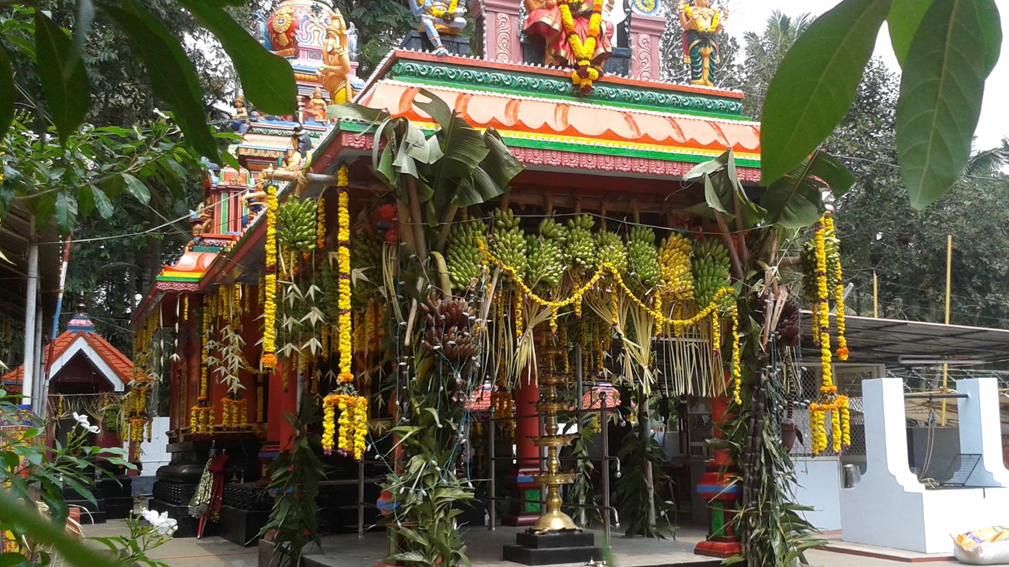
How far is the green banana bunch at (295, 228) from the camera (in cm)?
564.8
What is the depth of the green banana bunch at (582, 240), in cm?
591.4
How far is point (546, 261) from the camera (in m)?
5.766
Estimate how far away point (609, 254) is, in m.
6.020
